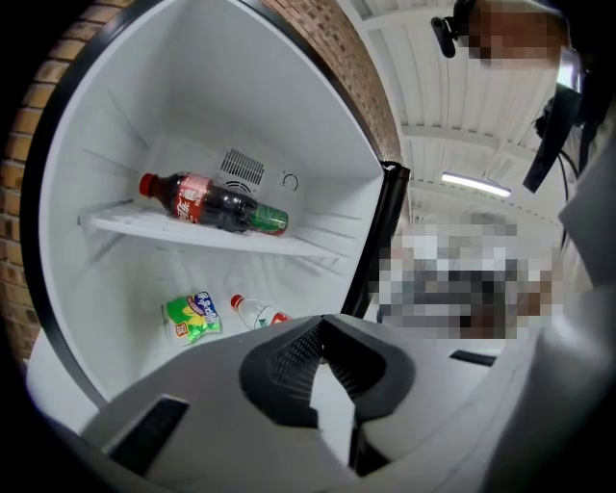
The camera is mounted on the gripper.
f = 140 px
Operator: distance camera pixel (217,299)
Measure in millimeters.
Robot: Looks like 283 mm.
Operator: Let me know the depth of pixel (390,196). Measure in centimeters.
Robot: About 27.3 cm.
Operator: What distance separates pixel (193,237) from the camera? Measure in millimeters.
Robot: Pixel (193,237) sits about 106 mm away.
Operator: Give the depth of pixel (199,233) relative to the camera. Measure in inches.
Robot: Estimated at 4.8 in.
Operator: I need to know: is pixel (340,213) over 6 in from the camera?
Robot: yep
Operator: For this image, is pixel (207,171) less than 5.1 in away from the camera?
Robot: nope
